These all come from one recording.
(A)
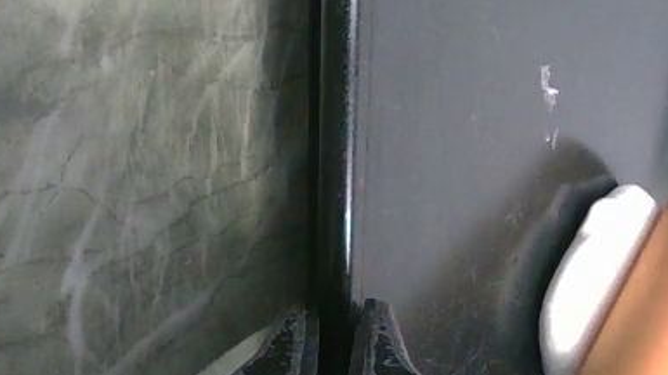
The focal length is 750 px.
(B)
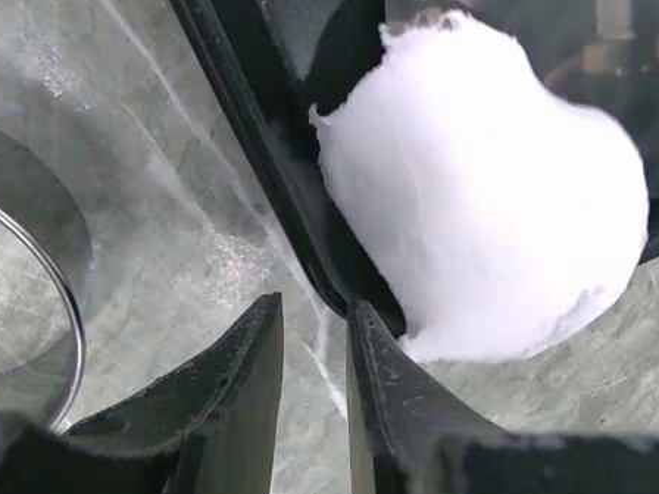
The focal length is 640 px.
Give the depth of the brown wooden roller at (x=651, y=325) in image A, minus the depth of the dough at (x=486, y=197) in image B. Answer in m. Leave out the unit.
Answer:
0.09
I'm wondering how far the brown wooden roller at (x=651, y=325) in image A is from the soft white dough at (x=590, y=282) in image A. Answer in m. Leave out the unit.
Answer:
0.02
